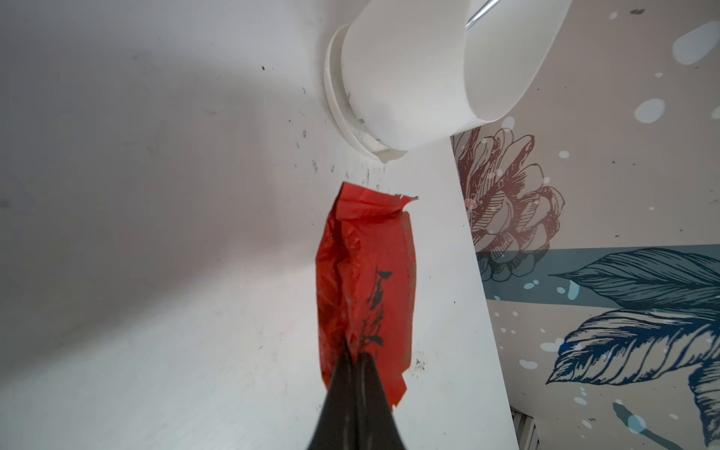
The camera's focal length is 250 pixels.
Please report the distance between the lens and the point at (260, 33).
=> approximately 7.1 inches
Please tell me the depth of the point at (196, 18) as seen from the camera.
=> approximately 6.0 inches
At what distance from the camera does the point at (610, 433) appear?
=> approximately 15.4 inches
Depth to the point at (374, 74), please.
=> approximately 6.9 inches
